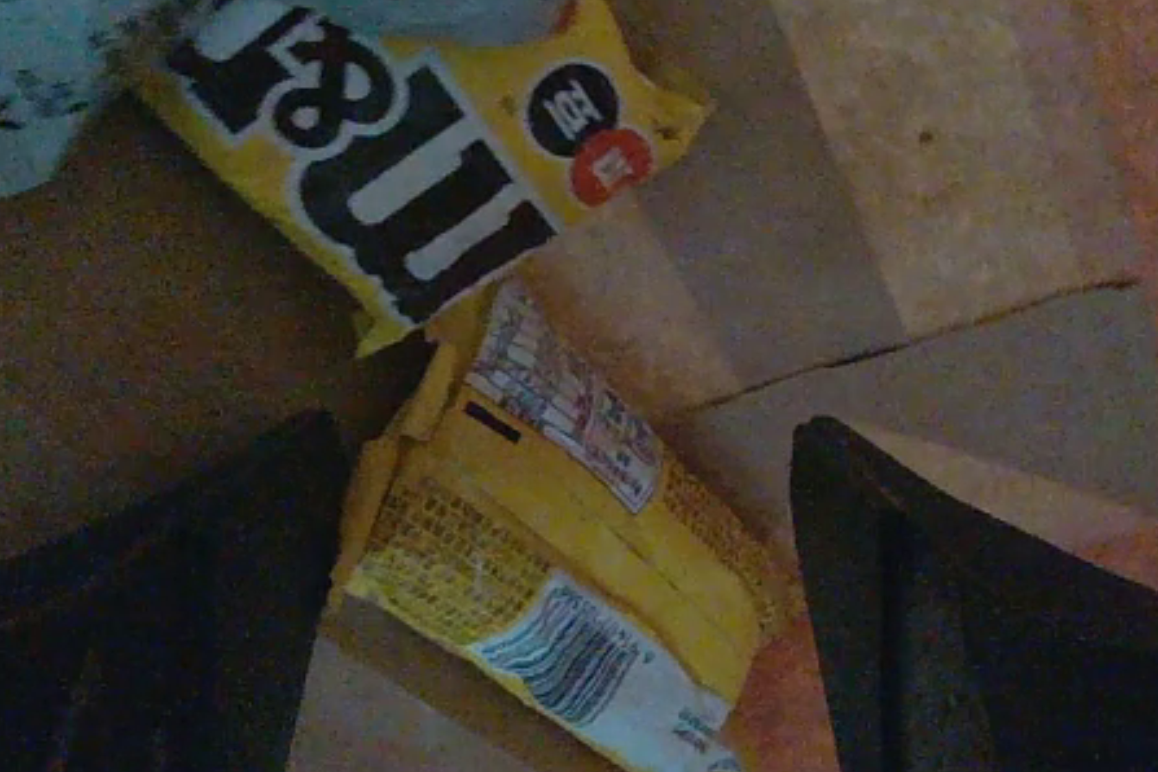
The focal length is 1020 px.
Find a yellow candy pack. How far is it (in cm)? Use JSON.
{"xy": [558, 563], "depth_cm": 16.0}
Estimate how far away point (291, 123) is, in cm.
11.6
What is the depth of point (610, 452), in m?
0.168
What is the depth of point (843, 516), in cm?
11.4
